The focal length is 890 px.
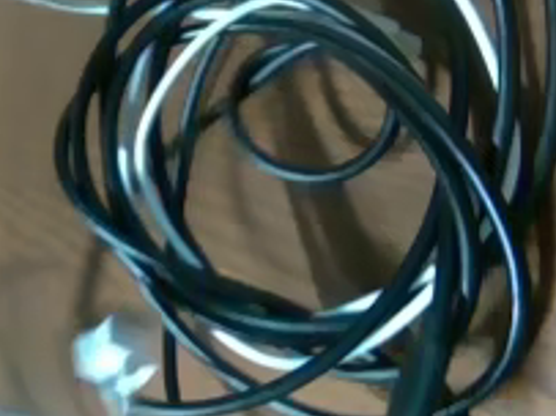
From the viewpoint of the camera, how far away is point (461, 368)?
21.4 cm

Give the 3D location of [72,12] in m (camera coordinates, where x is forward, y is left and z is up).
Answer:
(0.375, 0.088, 0.083)

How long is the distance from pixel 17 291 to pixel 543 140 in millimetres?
265

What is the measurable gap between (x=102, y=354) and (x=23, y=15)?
0.18 meters

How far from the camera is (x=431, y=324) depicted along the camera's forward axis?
19.5 centimetres

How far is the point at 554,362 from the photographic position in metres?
0.20

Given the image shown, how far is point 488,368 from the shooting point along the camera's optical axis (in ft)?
0.66

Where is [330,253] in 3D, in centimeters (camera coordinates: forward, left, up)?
(24.8, -1.3, -1.3)

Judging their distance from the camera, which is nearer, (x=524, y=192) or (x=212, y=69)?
(x=524, y=192)

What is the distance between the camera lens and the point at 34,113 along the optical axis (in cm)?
39.5

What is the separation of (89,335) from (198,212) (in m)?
0.08

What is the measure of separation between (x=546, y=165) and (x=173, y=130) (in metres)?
0.14

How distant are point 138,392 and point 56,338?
0.230 feet

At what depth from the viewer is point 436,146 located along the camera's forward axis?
19.7 cm

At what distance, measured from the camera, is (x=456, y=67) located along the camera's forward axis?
22.0 centimetres

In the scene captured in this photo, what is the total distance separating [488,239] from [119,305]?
16.7cm

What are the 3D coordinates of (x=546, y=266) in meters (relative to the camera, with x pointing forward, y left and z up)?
(0.201, -0.055, -0.013)

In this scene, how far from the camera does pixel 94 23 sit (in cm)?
36.0

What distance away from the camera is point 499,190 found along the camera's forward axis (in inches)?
7.78
